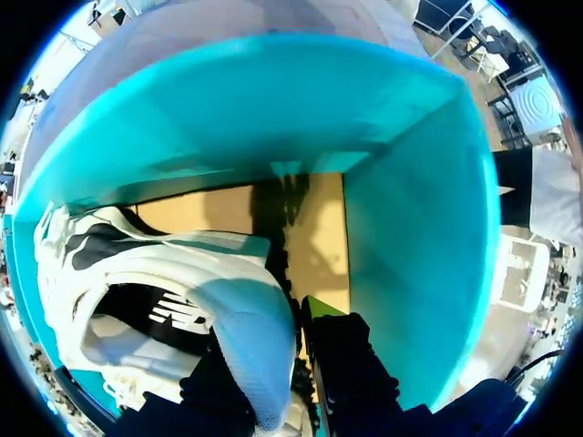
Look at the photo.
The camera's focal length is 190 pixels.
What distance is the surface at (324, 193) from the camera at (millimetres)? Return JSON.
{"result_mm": 167}
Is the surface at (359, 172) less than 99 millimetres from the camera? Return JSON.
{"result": false}
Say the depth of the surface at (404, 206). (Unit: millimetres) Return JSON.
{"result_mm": 88}
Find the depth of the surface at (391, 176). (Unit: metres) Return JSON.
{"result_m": 0.097}
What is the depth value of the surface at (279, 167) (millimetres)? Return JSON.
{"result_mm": 134}
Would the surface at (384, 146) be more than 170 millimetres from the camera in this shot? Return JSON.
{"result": false}
